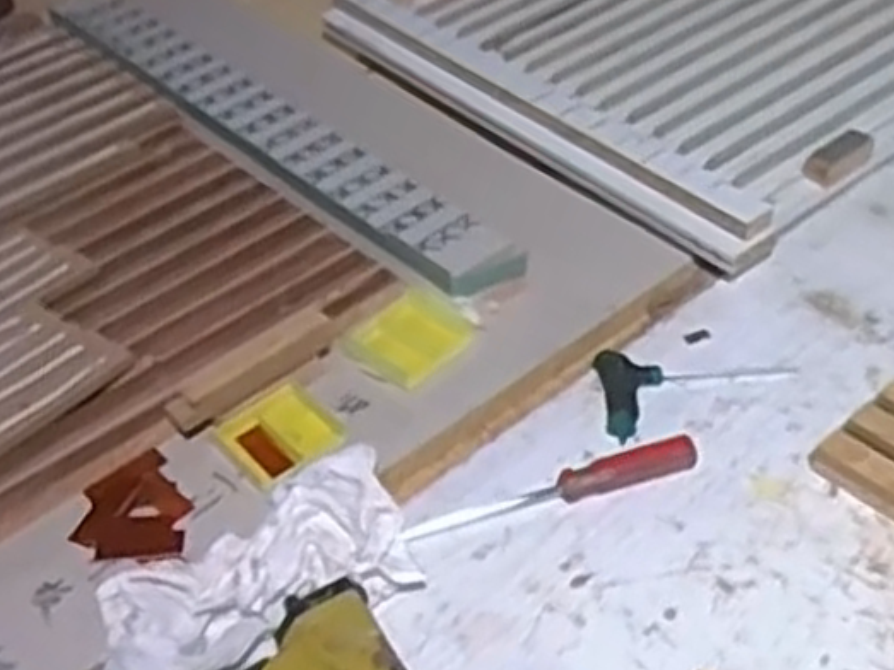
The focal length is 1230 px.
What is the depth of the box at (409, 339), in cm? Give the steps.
Edge pixels: (368, 372), (455, 305)
Physical span ≈ 7.4 cm
Span in the image = sqrt((455 - 368)^2 + (372 - 305)^2) = 110 px
Depth = focal length * physical span / span in the image = 1230 * 7.4 / 110 = 82.7 cm
